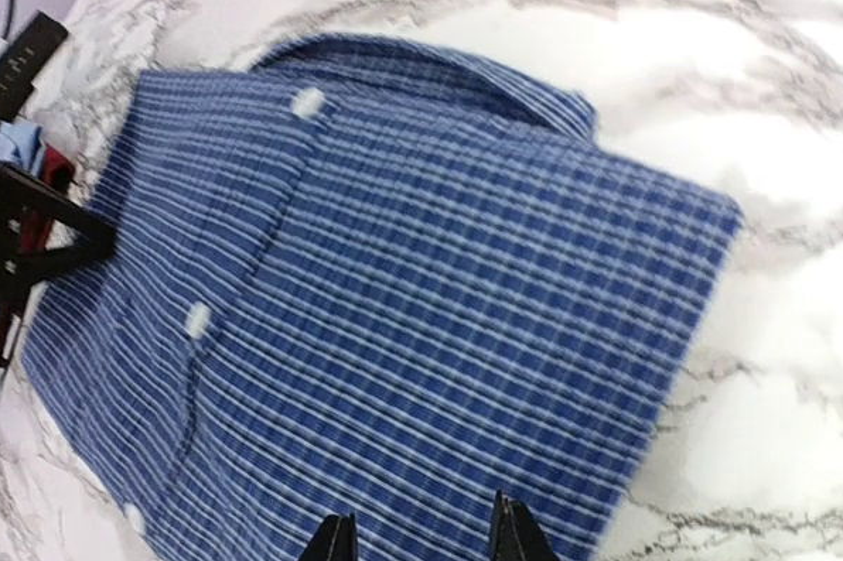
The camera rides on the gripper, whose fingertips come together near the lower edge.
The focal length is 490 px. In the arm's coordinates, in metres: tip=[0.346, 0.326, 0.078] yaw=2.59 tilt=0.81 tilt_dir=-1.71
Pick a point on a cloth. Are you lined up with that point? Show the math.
Cloth: pixel (386, 298)
Spot straight below the gripper: (470, 502)
Error right in the picture ≈ -0.027 m
Error up in the picture ≈ 0.065 m
Picture right, in the arm's axes = (cos(yaw), sin(yaw)) = (cos(2.59), sin(2.59)) = (-0.852, 0.524)
Picture up, in the arm's axes = (-sin(yaw), cos(yaw)) = (-0.524, -0.852)
Move = error right × picture right + error up × picture up = -0.027 × (-0.852, 0.524) + 0.065 × (-0.524, -0.852) = (-0.011, -0.070) m
Target = tip + move = (0.346, 0.326) + (-0.011, -0.070) = (0.335, 0.256) m
Distance to move = √((-0.011)² + (-0.070)²) = 0.071 m
Lined up (within 0.02 m)? 0.071 ≥ 0.02, so no
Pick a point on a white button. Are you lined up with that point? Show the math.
White button: pixel (198, 314)
Spot straight below the gripper: (470, 502)
Error right in the picture ≈ -0.111 m
Error up in the picture ≈ 0.067 m
Picture right, in the arm's axes = (cos(yaw), sin(yaw)) = (cos(2.59), sin(2.59)) = (-0.852, 0.524)
Picture up, in the arm's axes = (-sin(yaw), cos(yaw)) = (-0.524, -0.852)
Move = error right × picture right + error up × picture up = -0.111 × (-0.852, 0.524) + 0.067 × (-0.524, -0.852) = (0.059, -0.115) m
Target = tip + move = (0.346, 0.326) + (0.059, -0.115) = (0.405, 0.211) m
Distance to move = √(0.059² + (-0.115)²) = 0.129 m
Lined up (within 0.02 m)? 0.129 ≥ 0.02, so no
